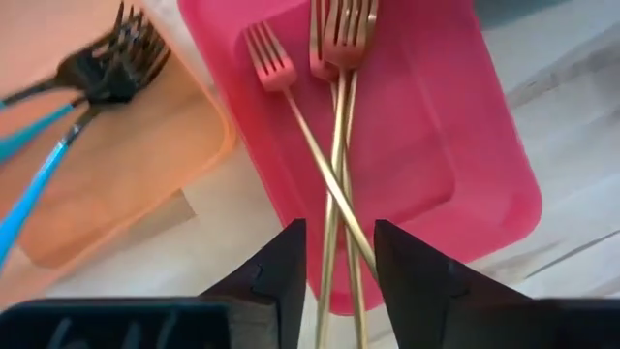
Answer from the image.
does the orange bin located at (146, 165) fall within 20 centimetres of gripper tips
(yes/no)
Yes.
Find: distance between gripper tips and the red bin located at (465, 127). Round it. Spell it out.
Thirteen centimetres.
